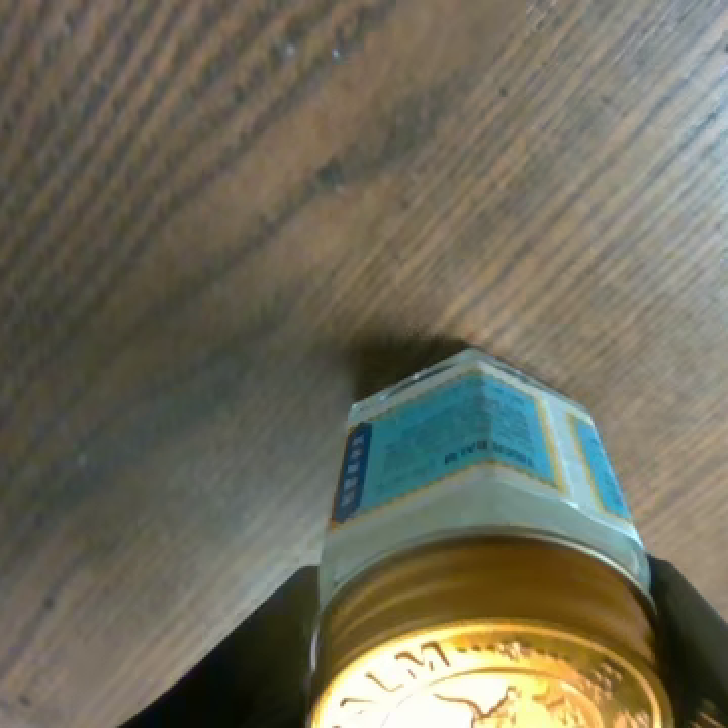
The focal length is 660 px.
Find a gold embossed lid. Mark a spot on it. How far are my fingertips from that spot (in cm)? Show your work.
Where the fingertips would meet: pixel (453, 602), depth ~ 9.5 cm
Gold embossed lid: pixel (490, 635), depth ~ 6.6 cm
Ahead = object depth - fingertip depth = 6.6 - 9.5 = -2.9 cm
Right of the fingertips ~ 0.4 cm
Down from the fingertips ~ -0.7 cm
Total distance = sqrt(ahead**2 + right**2 + down**2) = sqrt((-2.9)**2 + 0.4**2 + (-0.7)**2) = 3.0 cm
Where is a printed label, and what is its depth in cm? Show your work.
Position in the image: (468, 425)
Opposite edges: (345, 459), (540, 426)
Size in pixels = sqrt((540 - 345)**2 + (459 - 426)**2) = 198 px
Actual size ~ 2.8 cm
Distance from the camera = focal length * actual size / size in pixels = 660 * 2.8 / 198 = 9.3 cm
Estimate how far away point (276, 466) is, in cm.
11.3
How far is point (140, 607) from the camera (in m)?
0.128
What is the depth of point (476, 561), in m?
0.071
